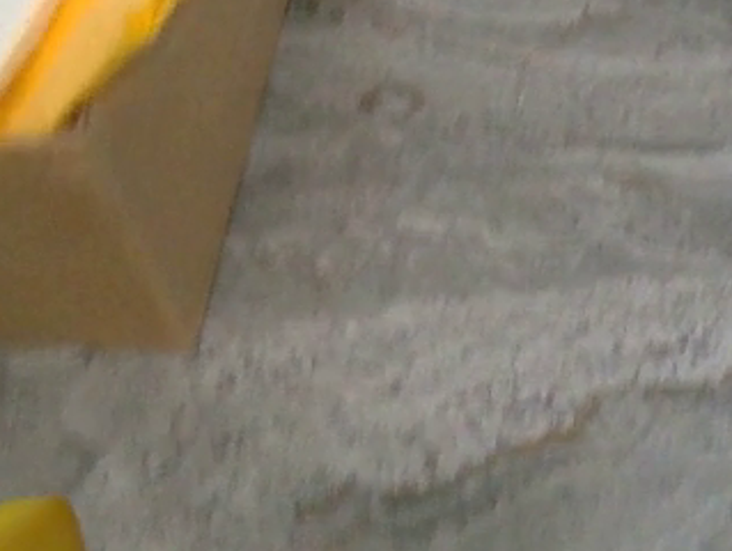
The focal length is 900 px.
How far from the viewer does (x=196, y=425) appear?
0.16m

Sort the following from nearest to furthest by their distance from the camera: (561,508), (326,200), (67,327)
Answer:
(561,508)
(67,327)
(326,200)

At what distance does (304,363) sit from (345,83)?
2.84 inches

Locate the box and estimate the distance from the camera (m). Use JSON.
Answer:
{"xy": [8, 221], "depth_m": 0.138}

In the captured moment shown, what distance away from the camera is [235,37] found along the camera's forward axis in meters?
0.18

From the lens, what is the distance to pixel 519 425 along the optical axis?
15.3 centimetres

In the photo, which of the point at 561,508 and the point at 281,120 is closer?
the point at 561,508

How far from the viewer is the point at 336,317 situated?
16.9 cm

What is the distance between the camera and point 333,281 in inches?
6.85

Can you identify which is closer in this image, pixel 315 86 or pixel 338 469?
pixel 338 469

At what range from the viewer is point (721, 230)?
0.561 ft

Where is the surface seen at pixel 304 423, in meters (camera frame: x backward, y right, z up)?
(-0.158, -0.010, -0.025)

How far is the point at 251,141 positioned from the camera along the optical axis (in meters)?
0.20

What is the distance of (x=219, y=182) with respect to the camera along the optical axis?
17.8 cm

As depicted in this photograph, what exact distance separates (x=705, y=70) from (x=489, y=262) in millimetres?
75

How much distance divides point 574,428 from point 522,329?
0.069 feet

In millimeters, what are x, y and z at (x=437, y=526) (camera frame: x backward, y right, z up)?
(-145, 12, -40)

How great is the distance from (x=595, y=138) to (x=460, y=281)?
0.155 ft
